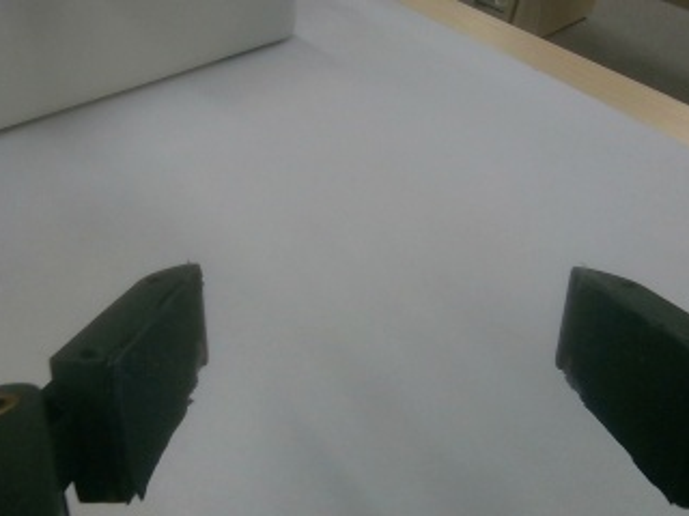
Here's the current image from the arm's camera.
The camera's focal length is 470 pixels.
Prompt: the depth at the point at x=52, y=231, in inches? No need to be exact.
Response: 10 inches.

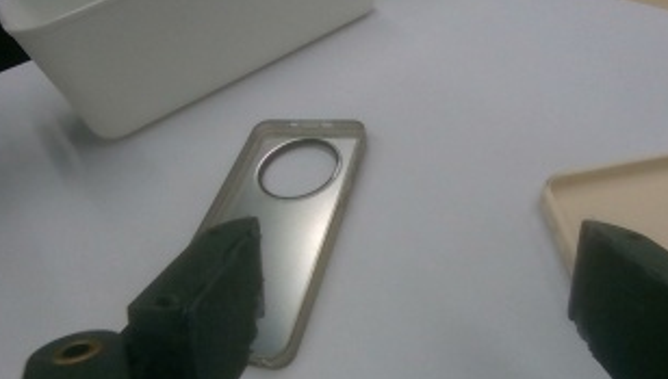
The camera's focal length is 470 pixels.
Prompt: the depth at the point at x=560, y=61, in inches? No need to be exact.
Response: 13 inches.

